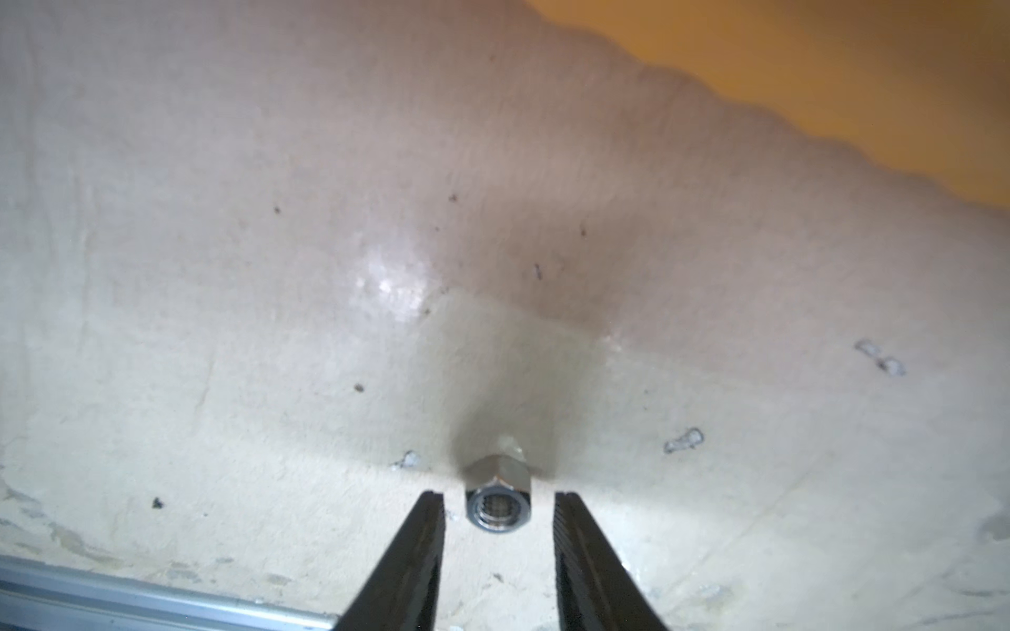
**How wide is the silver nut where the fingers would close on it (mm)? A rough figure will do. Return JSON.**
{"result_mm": 18}

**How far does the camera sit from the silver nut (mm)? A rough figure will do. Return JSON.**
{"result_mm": 98}

